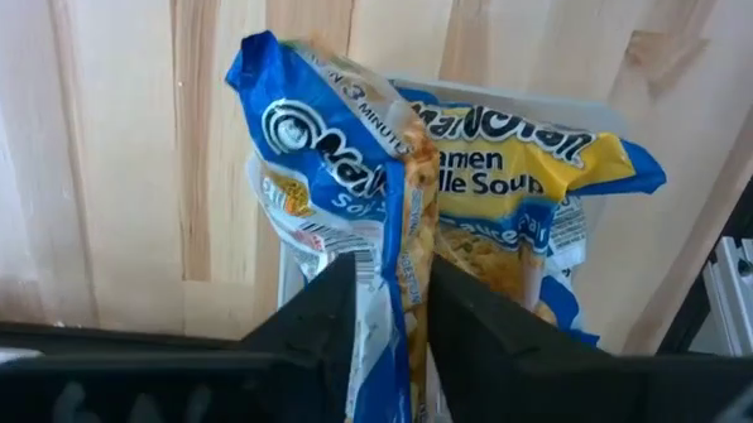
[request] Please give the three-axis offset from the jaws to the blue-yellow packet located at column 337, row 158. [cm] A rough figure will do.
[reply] Left 1 cm, up 3 cm, back 0 cm.
